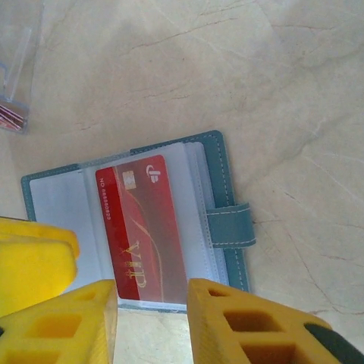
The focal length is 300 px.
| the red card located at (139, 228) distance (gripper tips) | 8.8 cm |
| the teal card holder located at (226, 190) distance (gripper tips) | 8.6 cm |
